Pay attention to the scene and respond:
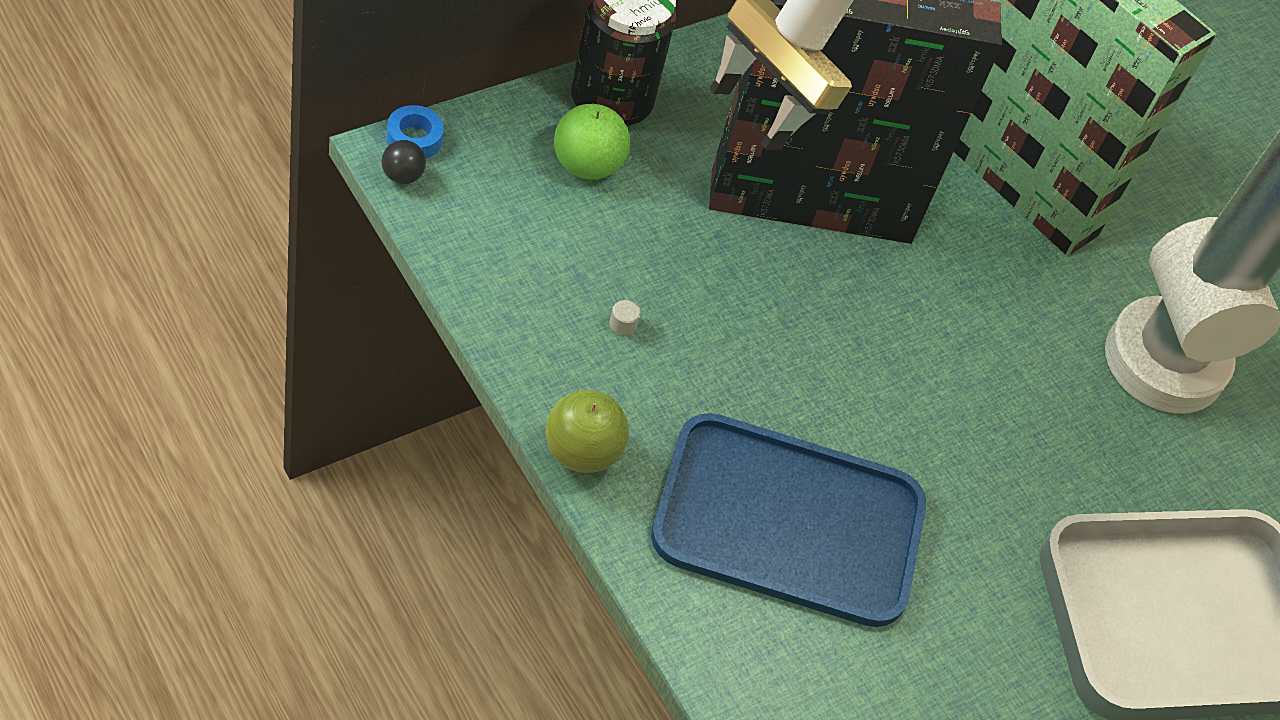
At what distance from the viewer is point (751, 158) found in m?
1.810

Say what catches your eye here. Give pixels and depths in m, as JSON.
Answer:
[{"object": "tray", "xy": [790, 520], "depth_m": 1.680}, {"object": "box", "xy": [1079, 105], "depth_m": 1.808}]

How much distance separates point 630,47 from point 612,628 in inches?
34.28

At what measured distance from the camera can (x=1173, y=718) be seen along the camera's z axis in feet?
5.349

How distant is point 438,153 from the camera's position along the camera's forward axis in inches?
73.25

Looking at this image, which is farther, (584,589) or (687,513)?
(584,589)

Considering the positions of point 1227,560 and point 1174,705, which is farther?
point 1227,560

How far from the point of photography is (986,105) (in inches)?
75.08

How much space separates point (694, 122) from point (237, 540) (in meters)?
0.863

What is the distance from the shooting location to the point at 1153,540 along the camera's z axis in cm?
173.3

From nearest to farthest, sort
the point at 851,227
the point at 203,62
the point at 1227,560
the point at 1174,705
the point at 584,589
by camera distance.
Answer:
the point at 1174,705 → the point at 1227,560 → the point at 851,227 → the point at 584,589 → the point at 203,62

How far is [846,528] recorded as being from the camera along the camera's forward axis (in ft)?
5.527

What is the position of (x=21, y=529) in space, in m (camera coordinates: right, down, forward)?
(-0.773, 0.212, 2.344)

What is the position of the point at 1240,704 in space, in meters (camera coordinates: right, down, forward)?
(0.519, 0.298, 1.623)

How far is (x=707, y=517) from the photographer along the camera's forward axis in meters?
1.667

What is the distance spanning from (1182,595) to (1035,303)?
0.336 meters

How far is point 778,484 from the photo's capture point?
1.700 meters

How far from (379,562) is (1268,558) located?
3.711 feet
